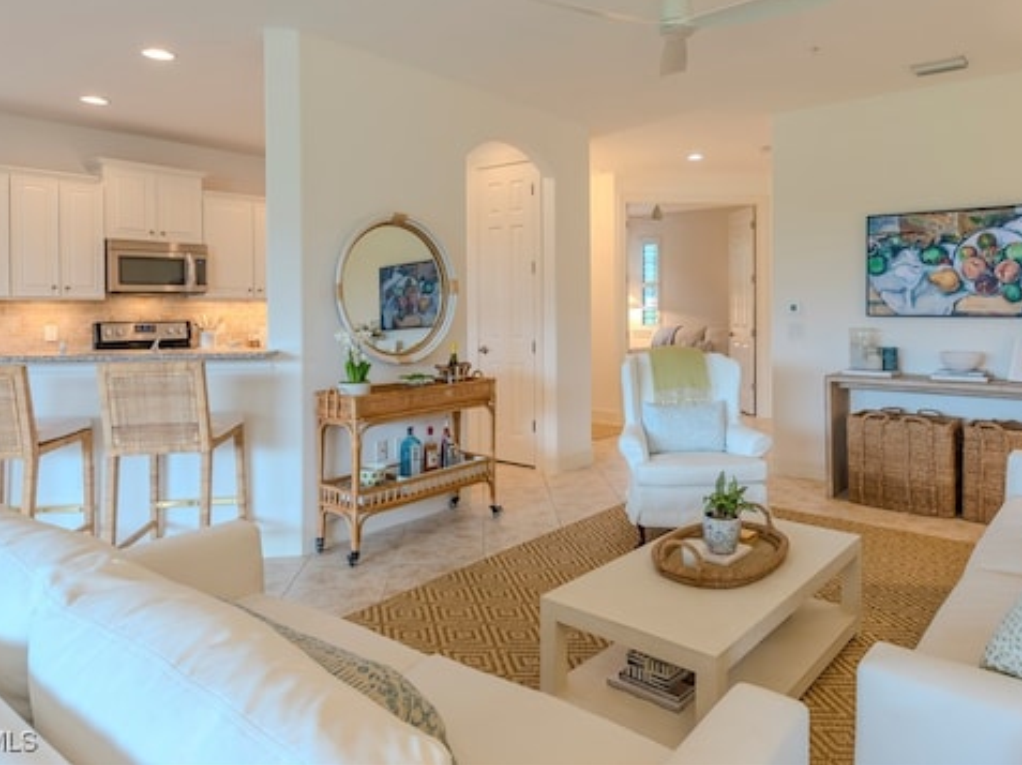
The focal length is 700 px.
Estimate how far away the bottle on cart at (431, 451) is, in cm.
397.9
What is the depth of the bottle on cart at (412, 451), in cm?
382.0
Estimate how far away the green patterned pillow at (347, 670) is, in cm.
97.7
